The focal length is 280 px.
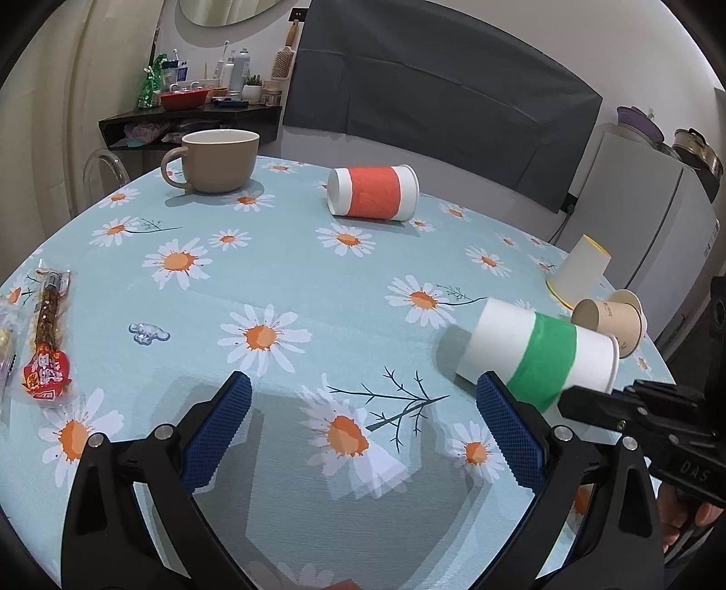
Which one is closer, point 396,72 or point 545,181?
point 396,72

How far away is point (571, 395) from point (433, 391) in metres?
0.083

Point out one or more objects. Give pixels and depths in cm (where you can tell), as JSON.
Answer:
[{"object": "beige mug", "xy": [218, 159], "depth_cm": 25.3}, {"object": "brown paper cup", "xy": [610, 320]}, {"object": "daisy tablecloth", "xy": [291, 272], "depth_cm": 21.2}, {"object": "red-banded paper cup", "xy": [372, 193], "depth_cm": 28.7}, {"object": "upside-down yellow-rimmed cup", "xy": [579, 270], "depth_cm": 28.8}]

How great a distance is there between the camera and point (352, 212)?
29.9 cm

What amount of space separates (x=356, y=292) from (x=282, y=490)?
0.493 feet

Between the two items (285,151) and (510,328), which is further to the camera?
(285,151)

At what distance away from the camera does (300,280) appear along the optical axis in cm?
20.7

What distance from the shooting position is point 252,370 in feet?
0.460

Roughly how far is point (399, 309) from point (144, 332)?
18.0cm

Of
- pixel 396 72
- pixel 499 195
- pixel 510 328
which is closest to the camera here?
pixel 510 328

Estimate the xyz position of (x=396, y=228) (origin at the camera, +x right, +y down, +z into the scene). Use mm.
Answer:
(41, -81, 328)

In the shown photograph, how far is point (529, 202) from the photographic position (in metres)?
0.950

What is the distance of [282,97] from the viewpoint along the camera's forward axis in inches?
31.15

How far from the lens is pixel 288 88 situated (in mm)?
772

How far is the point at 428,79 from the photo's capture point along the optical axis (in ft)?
2.350

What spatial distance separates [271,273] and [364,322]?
8.1 cm

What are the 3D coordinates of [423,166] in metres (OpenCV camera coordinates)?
(0.222, -0.467, 0.922)

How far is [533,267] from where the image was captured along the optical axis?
1.215 ft
